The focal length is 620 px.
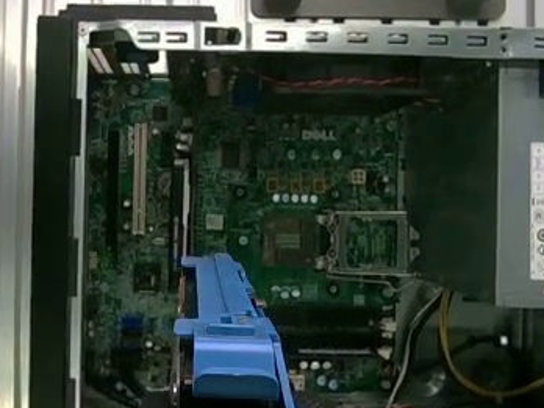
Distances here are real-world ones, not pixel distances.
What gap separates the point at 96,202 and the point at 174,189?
9.3 cm

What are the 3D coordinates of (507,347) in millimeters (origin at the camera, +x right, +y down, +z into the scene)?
(188, 116, 534)

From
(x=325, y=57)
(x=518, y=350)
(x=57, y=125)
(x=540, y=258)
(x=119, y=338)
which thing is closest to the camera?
(x=57, y=125)

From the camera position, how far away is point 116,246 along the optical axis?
478 mm

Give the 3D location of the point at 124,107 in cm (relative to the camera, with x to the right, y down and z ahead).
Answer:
(-11.7, -7.7, 47.8)

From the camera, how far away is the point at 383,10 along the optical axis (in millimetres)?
514

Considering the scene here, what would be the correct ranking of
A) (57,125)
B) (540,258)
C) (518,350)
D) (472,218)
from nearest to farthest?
(57,125), (540,258), (472,218), (518,350)

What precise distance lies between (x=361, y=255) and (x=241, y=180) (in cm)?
11.2

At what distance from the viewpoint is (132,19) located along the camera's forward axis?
0.326 meters

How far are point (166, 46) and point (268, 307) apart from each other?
241 mm

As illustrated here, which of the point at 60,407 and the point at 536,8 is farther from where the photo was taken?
the point at 536,8

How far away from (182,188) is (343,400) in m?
0.224

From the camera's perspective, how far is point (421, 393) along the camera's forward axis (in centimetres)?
52.0

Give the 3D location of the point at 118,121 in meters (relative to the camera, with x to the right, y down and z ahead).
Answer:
(-0.122, -0.066, 0.477)

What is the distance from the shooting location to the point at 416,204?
490 mm

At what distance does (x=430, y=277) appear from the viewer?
0.466 m

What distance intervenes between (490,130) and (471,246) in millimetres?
73

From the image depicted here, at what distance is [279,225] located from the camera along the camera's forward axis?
496mm

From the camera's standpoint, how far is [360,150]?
506 millimetres

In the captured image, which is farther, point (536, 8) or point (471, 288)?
point (536, 8)

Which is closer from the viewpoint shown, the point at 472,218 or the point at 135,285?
the point at 472,218

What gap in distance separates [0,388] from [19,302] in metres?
0.071

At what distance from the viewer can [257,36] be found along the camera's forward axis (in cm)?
33.4
